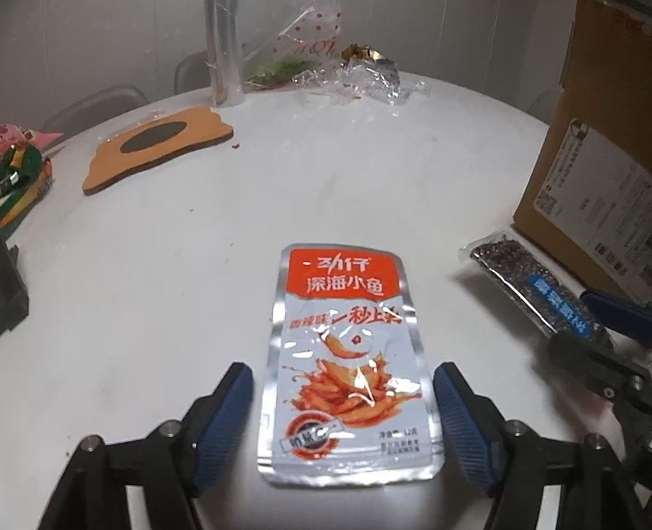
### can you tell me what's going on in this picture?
A robot gripper's open fingers are on either side of a silver and orange snack packet on a white table, with a cardboard box, other packets and plastic wrapping around it.

### So how far away from us is the orange-and-silver fish snack packet near [347, 373] in this picture?
12.0cm.

### How far does the spot at [486, 251] lie from the point of view of this shot?
14.5cm.

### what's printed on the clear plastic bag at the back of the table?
It has red dots and some red lettering on it.

### Give me the range from the camera to the white table near [170, 247].
18.5cm.

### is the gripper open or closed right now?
it's open

### In this photo, does the spot at [575, 140] lie less than 6cm from the point the shot was taken from? (yes/no)
No.

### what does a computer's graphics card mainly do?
renders images for the display

